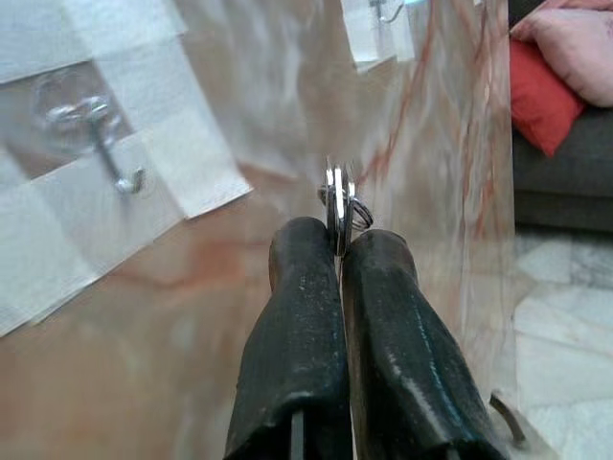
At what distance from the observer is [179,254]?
0.133 metres

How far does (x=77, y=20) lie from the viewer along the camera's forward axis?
0.104 meters

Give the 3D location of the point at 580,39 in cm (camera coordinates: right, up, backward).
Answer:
(61.8, 42.9, -87.9)

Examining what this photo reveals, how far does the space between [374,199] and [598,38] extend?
38.51 inches

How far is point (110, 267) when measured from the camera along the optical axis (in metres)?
0.115

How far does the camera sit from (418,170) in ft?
0.964

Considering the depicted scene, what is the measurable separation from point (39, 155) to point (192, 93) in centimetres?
5.2

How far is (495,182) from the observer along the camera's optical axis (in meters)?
0.525

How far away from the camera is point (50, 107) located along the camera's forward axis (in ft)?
0.330

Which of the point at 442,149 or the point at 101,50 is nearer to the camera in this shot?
the point at 101,50

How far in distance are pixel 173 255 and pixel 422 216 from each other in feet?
0.740

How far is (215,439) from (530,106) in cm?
102.2

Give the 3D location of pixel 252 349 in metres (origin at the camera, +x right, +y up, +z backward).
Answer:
(-0.009, -0.019, -0.061)

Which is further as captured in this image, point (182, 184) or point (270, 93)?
point (270, 93)

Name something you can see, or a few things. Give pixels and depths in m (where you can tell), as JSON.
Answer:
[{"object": "taped hook", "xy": [107, 143], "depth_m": 0.112}, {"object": "key ring", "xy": [336, 203]}]

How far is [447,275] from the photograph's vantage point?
0.374 metres

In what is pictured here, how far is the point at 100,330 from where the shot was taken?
0.373 feet

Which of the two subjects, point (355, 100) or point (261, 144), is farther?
point (355, 100)
